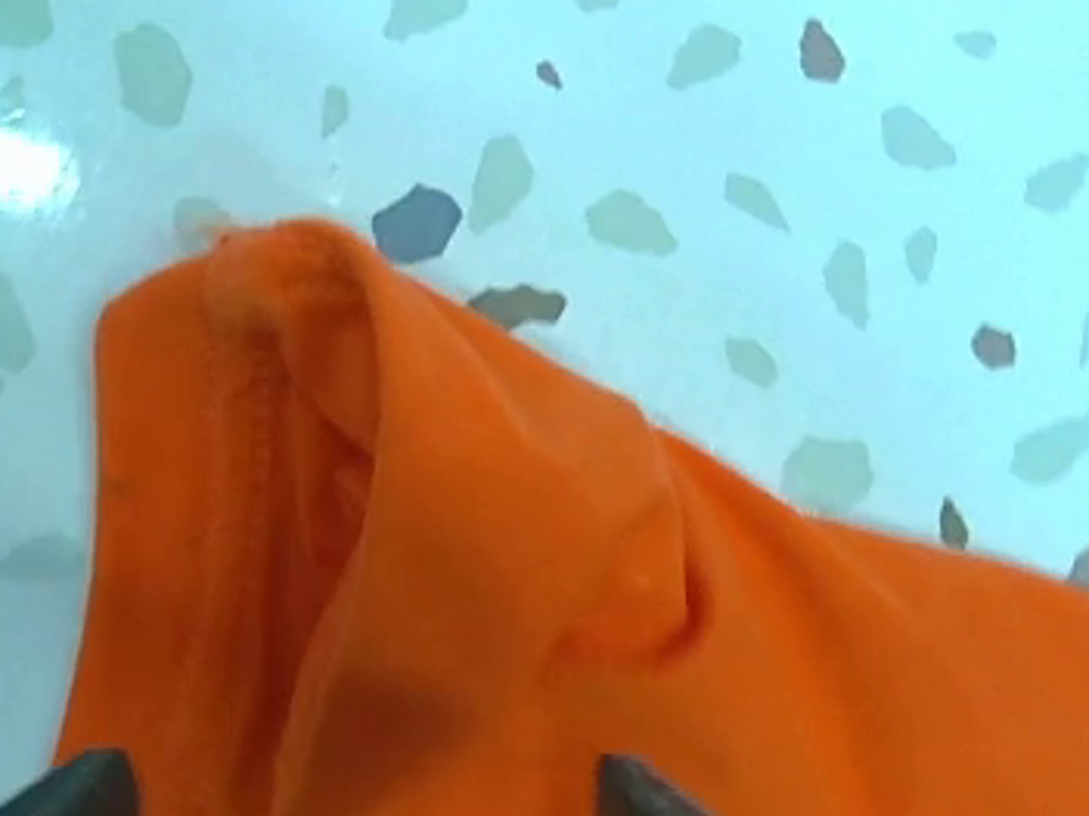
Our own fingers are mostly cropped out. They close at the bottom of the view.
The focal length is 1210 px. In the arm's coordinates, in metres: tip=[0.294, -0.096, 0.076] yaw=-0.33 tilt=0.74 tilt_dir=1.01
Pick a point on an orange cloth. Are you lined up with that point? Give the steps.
Orange cloth: at (411, 569)
Going straight down, the gripper lands at: (312, 698)
Gap right in the picture ≈ 0.014 m
Gap up in the picture ≈ 0.022 m
Picture right, in the arm's axes = (cos(yaw), sin(yaw)) = (cos(-0.33), sin(-0.33)) = (0.946, -0.324)
Picture up, in the arm's axes = (-sin(yaw), cos(yaw)) = (0.324, 0.946)
Move = gap right × picture right + gap up × picture up = 0.014 × (0.946, -0.324) + 0.022 × (0.324, 0.946) = (0.020, 0.016) m
Goal = tip + move = (0.294, -0.096) + (0.020, 0.016) = (0.314, -0.080) m
Distance to move = √(0.020² + 0.016²) = 0.026 m
Lined up (within 0.02 m)? 0.026 ≥ 0.02, so no
